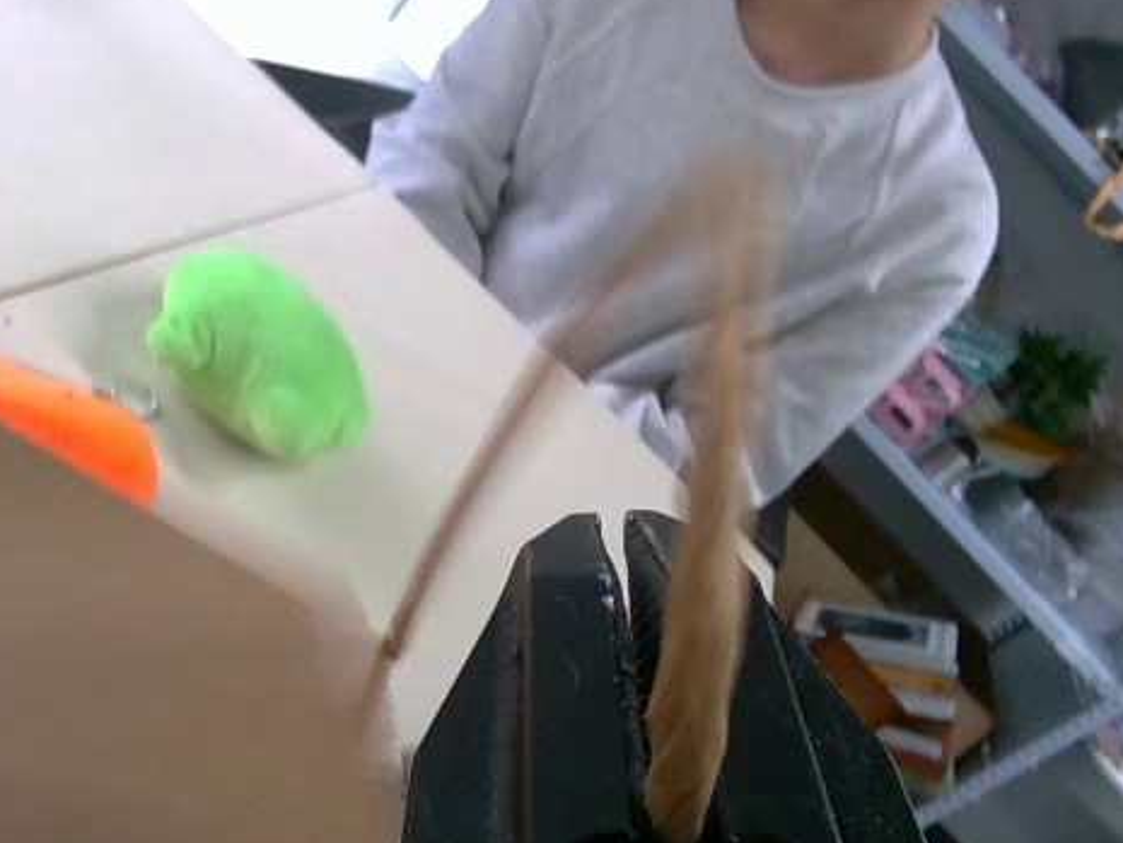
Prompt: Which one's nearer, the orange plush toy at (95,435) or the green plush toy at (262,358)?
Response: It's the orange plush toy.

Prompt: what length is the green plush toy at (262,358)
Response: 4 in.

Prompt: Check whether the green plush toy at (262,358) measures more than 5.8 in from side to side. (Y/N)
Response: N

